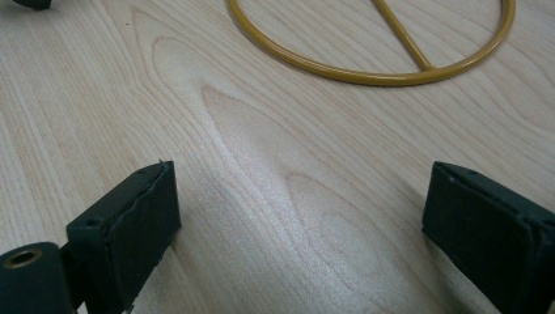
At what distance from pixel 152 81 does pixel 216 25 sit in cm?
4.7

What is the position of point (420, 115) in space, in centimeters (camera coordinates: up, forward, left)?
(1.7, 12.1, -6.1)

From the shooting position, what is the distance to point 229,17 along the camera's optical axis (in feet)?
0.495

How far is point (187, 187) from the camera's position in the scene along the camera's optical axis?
0.105 m

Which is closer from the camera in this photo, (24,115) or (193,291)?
(193,291)

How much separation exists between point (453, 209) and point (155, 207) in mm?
78

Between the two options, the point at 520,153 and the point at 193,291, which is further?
the point at 520,153

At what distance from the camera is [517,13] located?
0.152 metres

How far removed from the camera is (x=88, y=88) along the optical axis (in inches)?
5.00

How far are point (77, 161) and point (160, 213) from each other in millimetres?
59

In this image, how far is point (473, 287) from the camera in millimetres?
89

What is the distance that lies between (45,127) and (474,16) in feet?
0.703

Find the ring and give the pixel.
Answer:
(365, 75)

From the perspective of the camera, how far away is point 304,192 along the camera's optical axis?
10.4cm

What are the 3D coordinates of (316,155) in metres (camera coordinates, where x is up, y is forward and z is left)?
(0.001, 0.112, -0.015)

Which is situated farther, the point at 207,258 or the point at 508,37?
the point at 508,37

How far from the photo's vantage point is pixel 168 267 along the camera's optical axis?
0.302 feet

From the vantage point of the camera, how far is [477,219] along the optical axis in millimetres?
67
